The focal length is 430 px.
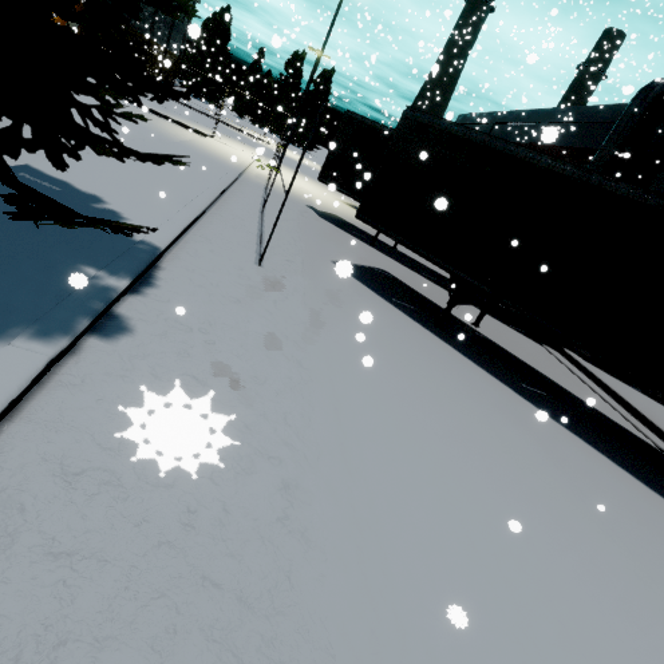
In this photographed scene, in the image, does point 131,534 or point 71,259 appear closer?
point 131,534

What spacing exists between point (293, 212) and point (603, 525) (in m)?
13.0

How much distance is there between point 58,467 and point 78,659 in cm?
120

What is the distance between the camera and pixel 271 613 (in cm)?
266

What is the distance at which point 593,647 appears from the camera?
376 cm

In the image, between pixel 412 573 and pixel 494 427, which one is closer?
pixel 412 573

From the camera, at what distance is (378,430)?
17.2 feet

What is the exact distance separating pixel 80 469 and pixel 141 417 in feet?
9.11

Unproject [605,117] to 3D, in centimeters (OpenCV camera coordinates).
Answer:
(1590, -1254, 2546)

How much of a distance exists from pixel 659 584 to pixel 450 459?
2.59 meters

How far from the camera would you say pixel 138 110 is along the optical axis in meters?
22.2

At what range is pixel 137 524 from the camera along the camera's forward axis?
2.74m

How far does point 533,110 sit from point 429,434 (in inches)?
1413

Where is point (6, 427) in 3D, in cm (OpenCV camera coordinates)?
(-227, 66, 289)

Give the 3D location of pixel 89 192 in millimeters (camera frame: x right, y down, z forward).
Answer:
(-4298, -2478, 7365)

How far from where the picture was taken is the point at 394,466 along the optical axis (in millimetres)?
4740

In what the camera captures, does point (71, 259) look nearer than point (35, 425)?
No

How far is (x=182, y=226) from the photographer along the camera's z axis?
7830mm

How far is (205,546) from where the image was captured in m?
2.81

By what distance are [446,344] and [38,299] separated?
25.5 ft

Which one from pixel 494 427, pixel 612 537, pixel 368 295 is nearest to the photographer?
pixel 612 537

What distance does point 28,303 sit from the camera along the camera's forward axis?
392cm

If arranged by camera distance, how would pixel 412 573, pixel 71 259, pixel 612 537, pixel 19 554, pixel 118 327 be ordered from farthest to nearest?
1. pixel 612 537
2. pixel 71 259
3. pixel 118 327
4. pixel 412 573
5. pixel 19 554
